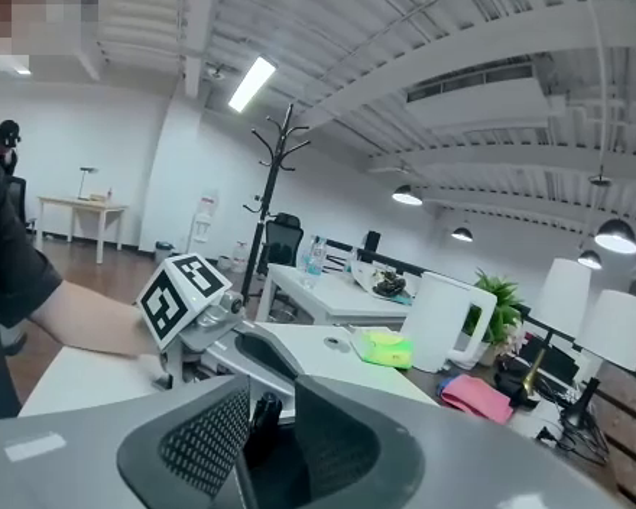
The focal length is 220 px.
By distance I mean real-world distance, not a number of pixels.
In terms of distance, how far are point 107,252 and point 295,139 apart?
3444mm

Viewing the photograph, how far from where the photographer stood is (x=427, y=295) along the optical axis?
53.4 cm

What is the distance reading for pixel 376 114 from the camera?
2.865 m

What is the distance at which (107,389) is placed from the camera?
154 mm

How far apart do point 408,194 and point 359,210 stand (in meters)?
1.037

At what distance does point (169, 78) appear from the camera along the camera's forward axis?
2278 millimetres

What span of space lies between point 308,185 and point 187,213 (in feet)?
6.630

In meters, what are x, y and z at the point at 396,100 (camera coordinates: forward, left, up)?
(2.451, -1.034, 1.892)

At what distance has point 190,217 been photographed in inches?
115.17

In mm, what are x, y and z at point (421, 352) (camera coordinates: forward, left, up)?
(505, -263, -234)

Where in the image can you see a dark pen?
[262, 418]

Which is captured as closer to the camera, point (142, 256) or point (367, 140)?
point (142, 256)

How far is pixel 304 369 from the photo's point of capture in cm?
36.7

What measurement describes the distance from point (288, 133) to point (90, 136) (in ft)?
10.434

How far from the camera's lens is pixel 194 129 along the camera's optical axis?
261.7 centimetres

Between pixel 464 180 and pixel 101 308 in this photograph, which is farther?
pixel 464 180

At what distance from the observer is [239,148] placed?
312.9 cm
